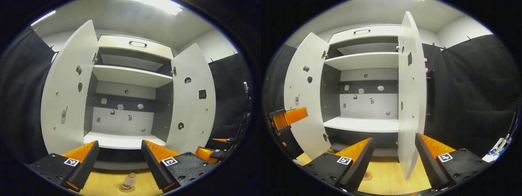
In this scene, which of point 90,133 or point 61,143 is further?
point 90,133

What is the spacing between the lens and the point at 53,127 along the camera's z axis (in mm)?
134

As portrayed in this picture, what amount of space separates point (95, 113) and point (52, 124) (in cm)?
53.7

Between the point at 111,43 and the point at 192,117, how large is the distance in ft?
2.153

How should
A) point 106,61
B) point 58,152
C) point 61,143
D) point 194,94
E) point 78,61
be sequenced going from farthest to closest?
point 106,61
point 194,94
point 78,61
point 61,143
point 58,152

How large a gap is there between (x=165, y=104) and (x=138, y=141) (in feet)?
1.105

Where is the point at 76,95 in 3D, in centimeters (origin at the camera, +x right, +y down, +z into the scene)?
(-19.3, -1.3, 27.0)

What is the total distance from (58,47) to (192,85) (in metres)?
1.599

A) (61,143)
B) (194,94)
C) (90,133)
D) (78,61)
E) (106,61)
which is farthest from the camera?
(106,61)

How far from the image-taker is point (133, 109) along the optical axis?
28.09 inches

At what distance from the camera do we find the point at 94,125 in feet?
2.096

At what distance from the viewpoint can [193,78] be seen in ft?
1.071

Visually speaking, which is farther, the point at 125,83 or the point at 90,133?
the point at 125,83

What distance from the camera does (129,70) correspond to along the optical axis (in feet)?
1.509

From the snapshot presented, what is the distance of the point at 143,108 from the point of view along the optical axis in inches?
28.67

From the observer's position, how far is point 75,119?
0.269m

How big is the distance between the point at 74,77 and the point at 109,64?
54.0 cm

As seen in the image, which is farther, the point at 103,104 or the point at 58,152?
the point at 103,104

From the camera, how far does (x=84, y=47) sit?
249 mm

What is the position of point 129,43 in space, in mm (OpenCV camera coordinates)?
(6, -408, 477)

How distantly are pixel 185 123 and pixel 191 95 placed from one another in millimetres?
154

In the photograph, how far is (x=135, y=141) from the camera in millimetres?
502

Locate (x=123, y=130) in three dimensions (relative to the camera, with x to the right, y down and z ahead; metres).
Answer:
(-0.057, 0.311, 0.678)
